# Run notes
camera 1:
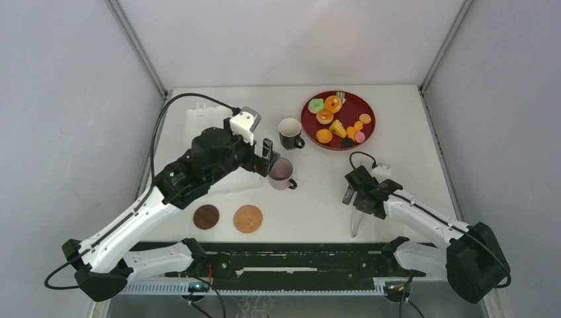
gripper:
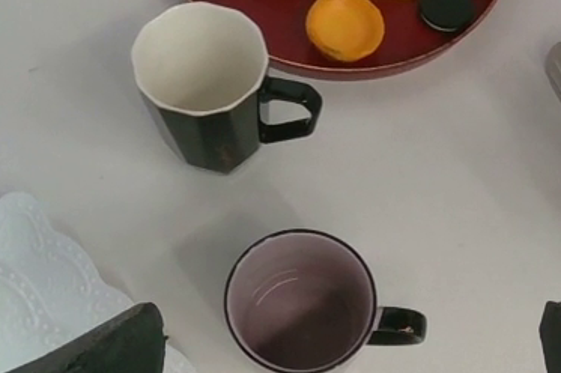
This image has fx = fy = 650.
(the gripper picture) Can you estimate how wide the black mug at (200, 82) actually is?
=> 7.9 centimeters.
